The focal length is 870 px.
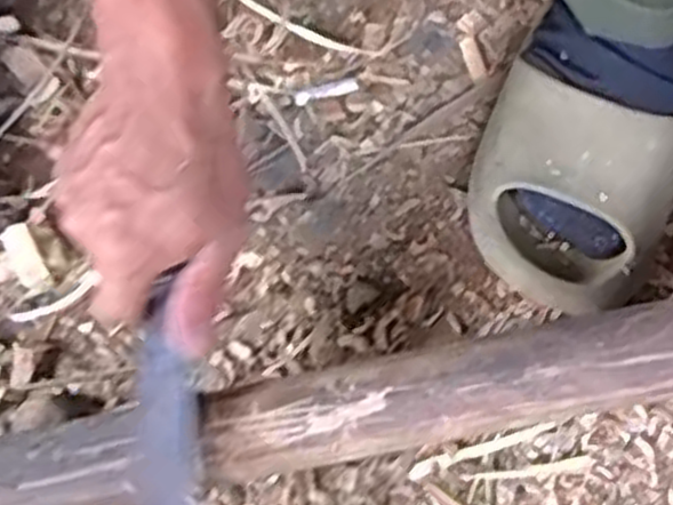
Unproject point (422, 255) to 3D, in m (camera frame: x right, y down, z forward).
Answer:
(0.052, 0.003, 0.512)

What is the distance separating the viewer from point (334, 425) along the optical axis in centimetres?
42.1

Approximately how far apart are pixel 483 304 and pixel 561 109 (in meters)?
0.115

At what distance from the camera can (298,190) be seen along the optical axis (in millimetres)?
541

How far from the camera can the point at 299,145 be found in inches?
21.88

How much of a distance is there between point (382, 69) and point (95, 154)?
0.200 metres

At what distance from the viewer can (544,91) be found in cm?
47.8

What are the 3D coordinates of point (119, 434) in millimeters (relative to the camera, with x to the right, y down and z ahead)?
(-101, 90, 444)

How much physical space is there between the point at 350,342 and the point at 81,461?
14.9cm

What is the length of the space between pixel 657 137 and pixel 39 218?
36.6 cm

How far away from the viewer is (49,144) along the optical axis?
59.2 cm

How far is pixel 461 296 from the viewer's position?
0.500 metres

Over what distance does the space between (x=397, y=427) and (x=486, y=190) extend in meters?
0.145

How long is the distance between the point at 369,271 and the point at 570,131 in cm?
14.0

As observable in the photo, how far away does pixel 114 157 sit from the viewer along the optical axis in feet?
1.405

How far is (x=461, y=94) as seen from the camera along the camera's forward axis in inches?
21.50

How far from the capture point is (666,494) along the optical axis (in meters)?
0.439

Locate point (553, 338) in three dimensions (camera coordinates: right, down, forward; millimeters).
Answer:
(103, 40, 399)
